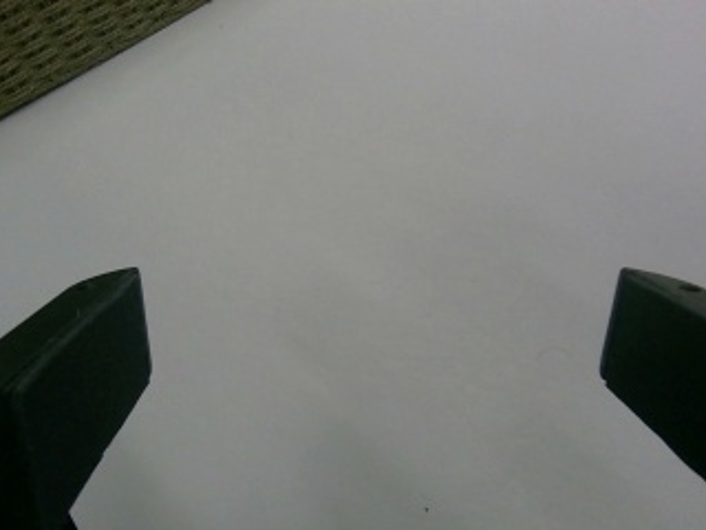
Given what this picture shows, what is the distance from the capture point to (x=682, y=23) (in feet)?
1.081

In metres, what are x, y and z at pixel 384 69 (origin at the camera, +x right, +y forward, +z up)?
(0.022, 0.338, 0.137)

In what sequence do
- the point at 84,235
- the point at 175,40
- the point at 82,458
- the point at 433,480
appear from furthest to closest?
1. the point at 175,40
2. the point at 84,235
3. the point at 433,480
4. the point at 82,458

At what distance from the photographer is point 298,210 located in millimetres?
273

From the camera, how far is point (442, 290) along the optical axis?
0.235m

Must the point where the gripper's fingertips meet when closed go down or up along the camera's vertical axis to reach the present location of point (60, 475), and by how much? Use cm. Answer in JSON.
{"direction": "down", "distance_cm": 2.2}

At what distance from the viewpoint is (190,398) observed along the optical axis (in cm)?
21.7

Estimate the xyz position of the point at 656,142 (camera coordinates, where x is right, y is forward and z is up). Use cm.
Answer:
(16.8, 27.4, 6.8)

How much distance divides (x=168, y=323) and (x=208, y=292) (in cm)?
2.5

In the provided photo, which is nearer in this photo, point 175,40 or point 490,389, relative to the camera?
point 490,389

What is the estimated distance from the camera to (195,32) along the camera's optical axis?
39.4cm

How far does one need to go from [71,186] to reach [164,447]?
0.636 feet

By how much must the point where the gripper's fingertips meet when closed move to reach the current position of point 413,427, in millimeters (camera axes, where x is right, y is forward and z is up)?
(22, 88, -61)

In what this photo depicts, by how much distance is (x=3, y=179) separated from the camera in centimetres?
31.6

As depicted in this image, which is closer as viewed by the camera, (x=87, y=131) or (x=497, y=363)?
(x=497, y=363)

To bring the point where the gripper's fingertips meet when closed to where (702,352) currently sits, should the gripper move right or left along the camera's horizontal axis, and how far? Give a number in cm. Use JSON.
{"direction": "right", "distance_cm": 5.1}

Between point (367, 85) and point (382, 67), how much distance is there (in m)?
0.022

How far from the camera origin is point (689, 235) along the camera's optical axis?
9.38 inches

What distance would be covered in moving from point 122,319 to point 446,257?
187mm

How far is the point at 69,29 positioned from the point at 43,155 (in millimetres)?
108

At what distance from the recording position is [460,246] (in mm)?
249

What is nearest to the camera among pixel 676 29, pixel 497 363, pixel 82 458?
pixel 82 458

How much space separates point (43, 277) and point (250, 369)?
144 mm

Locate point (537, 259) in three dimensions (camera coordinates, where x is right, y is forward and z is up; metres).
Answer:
(0.090, 0.239, 0.003)

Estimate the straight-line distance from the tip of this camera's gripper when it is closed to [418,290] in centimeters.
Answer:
12.8

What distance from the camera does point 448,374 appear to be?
8.35 inches

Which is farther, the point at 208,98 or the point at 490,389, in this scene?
the point at 208,98
